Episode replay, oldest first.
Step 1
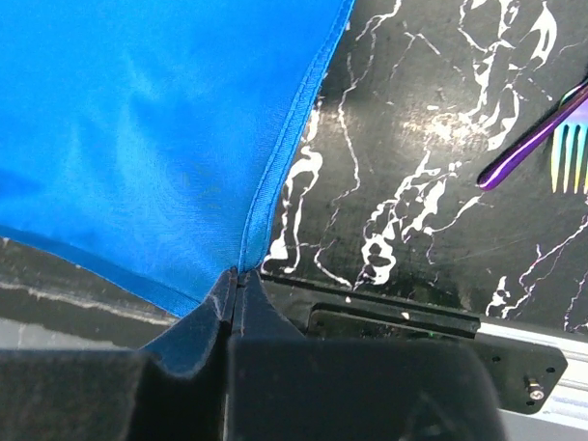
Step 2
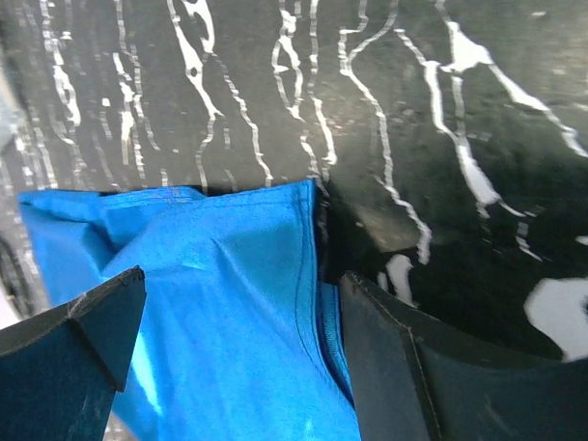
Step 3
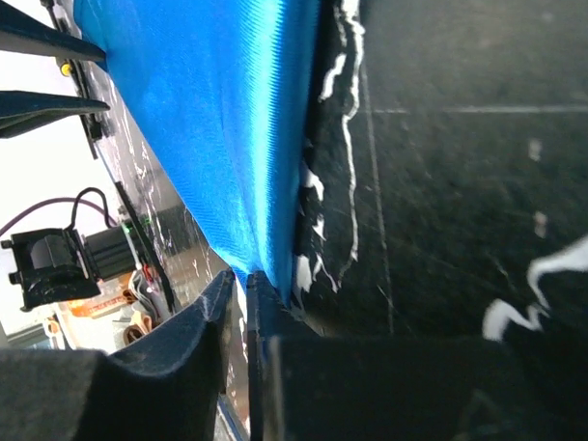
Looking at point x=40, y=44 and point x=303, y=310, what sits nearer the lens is point x=303, y=310.
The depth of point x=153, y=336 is 0.085 m.
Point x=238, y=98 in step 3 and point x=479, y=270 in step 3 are 0.071 m apart.
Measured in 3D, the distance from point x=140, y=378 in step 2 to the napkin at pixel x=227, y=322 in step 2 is 0.152 m.
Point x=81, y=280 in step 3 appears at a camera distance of 0.463 m.
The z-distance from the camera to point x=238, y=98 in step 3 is 0.107 m.
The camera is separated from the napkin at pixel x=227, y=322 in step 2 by 0.212 m.
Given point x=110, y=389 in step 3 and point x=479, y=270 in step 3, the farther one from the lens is point x=479, y=270 in step 3.
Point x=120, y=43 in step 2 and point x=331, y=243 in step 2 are 0.160 m apart.
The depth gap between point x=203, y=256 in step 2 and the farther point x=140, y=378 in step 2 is 0.116 m.
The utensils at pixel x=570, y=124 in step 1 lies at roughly 0.256 m from the camera.
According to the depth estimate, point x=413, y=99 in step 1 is 0.265 m from the camera.
